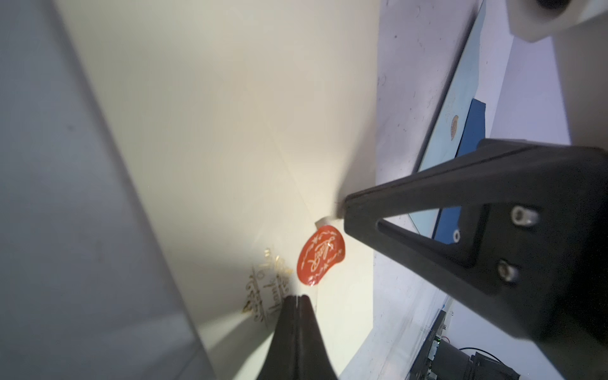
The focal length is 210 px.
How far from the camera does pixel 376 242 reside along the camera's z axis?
99 millimetres

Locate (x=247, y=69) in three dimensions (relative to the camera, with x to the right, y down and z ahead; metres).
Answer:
(-0.015, -0.032, 0.061)

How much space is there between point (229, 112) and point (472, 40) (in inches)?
10.95

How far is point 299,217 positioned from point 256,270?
1.03 inches

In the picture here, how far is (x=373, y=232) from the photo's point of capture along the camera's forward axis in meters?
0.098

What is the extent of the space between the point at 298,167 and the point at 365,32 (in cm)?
6.6

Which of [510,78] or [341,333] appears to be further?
[510,78]

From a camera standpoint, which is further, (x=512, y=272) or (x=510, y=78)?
(x=510, y=78)

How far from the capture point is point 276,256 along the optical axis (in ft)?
0.285

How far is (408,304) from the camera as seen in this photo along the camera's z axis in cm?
25.7

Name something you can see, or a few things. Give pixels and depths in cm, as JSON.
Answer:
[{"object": "gold lettering", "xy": [265, 289], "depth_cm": 8.6}]

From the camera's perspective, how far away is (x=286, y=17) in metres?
0.066

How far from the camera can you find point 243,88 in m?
0.062

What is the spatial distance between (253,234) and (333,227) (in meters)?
0.048

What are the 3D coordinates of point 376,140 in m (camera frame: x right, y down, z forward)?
(0.045, -0.026, 0.124)

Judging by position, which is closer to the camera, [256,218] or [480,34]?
[256,218]

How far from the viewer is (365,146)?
0.117m

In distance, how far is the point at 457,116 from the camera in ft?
0.785
